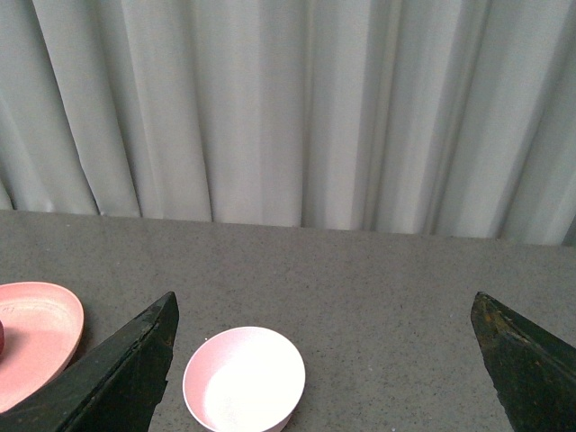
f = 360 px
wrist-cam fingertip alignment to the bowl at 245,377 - left: 5.8 centimeters, then down: 29.1 centimeters
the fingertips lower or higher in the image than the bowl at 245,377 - higher
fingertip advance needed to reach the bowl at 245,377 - 18.8 centimeters
